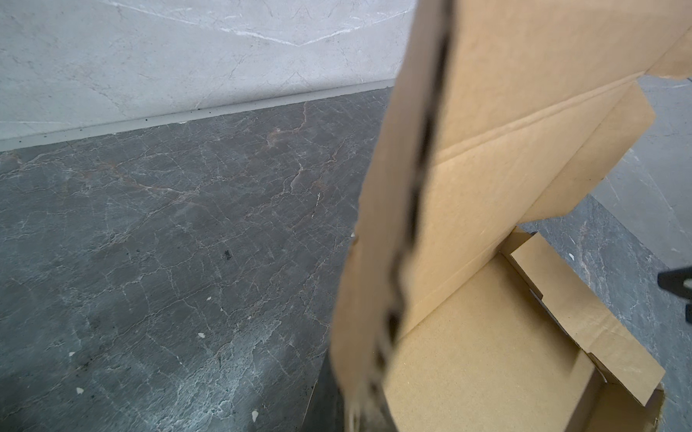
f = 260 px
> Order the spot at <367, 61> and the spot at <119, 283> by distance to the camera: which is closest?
the spot at <119, 283>
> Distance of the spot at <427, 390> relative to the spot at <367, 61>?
approx. 17.7 in
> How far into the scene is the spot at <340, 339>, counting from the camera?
approx. 3.5 in
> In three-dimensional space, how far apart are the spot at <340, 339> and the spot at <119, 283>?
approx. 8.6 in
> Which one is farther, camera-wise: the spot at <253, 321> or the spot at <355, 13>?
the spot at <355, 13>
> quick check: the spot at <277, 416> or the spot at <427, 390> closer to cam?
the spot at <277, 416>
